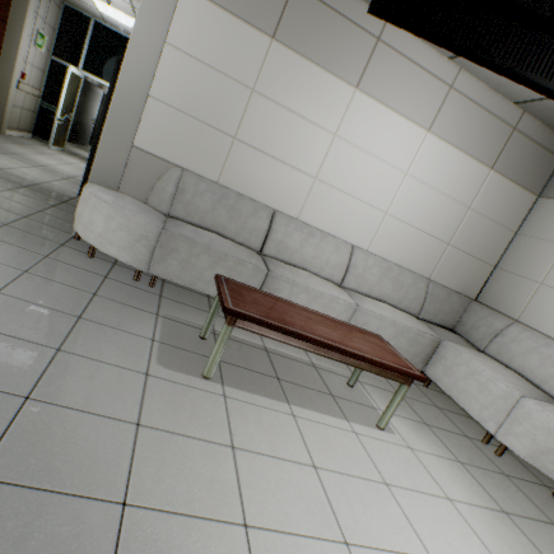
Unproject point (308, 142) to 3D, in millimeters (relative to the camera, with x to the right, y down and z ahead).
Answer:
(344, -1453, 4697)

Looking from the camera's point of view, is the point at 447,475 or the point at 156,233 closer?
the point at 447,475

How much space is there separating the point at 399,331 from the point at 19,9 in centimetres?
978

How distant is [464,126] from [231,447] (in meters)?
4.64

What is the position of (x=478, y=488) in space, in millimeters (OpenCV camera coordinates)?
(1448, 1528, 2806)

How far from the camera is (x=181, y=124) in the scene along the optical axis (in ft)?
14.4

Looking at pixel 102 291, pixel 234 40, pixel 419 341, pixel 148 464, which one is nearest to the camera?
pixel 148 464

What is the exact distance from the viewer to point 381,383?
4.12m

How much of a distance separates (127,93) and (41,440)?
361cm

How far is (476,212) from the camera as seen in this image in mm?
5357

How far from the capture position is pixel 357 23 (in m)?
4.49

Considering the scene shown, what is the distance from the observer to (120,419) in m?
1.88

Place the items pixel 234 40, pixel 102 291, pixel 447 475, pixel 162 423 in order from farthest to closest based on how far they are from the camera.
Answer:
1. pixel 234 40
2. pixel 102 291
3. pixel 447 475
4. pixel 162 423

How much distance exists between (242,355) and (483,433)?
2.66 meters

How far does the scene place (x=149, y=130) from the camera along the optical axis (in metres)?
4.34

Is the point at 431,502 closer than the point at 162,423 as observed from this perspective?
No

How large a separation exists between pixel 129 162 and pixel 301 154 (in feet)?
6.04

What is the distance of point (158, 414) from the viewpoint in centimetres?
205

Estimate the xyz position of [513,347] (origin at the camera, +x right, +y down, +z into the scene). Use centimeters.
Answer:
(265, 80, 455)

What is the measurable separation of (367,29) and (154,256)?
3.19 meters

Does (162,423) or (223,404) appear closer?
(162,423)

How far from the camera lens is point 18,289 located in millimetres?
2704

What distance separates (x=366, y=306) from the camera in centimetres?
446
